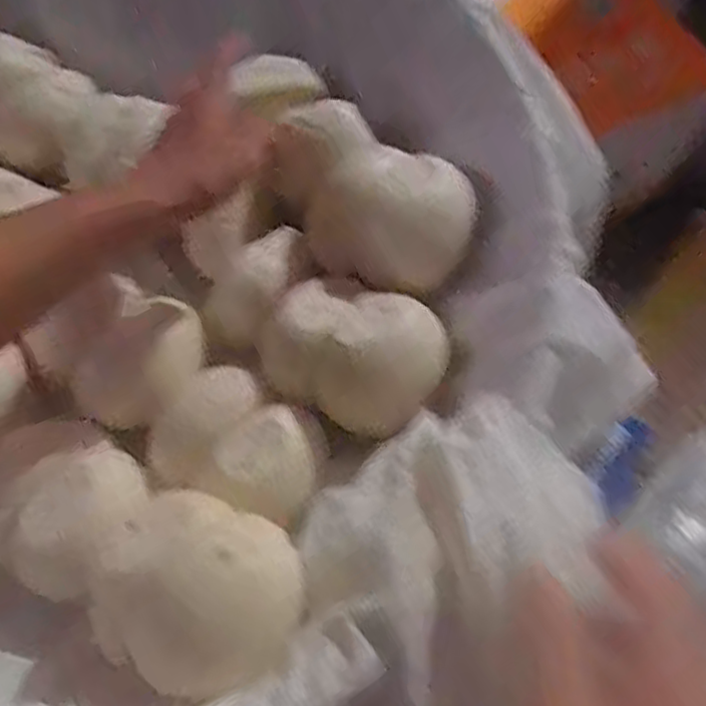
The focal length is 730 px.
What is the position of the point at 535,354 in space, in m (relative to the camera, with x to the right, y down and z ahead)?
(0.110, 0.001, 0.442)

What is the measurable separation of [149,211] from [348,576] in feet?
0.777

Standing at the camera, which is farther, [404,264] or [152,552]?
[404,264]

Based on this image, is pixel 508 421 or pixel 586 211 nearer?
pixel 508 421

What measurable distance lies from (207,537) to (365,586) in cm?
9.3

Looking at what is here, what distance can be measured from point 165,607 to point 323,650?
0.323 ft

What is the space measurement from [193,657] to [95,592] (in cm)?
6.6

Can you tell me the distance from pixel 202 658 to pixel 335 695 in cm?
8.8

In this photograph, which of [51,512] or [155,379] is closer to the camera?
[51,512]

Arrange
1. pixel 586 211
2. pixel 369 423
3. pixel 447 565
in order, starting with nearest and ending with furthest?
1. pixel 447 565
2. pixel 369 423
3. pixel 586 211

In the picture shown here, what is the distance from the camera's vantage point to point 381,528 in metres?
0.401

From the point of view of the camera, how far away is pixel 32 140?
64.0 cm

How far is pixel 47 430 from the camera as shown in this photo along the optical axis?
1.648 feet

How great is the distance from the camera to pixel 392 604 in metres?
0.368

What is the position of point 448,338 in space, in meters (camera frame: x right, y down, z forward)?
(0.065, -0.010, 0.499)

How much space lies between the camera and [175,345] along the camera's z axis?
513 mm

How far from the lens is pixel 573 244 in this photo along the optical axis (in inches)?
18.68

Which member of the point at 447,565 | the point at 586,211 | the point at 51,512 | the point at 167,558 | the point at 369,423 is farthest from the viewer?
the point at 586,211

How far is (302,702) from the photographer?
14.18 inches

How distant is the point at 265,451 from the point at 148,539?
0.091m

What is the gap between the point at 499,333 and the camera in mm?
479

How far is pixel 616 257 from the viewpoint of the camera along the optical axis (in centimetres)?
110.3

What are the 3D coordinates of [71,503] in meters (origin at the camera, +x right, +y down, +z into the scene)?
(-0.178, 0.095, 0.461)
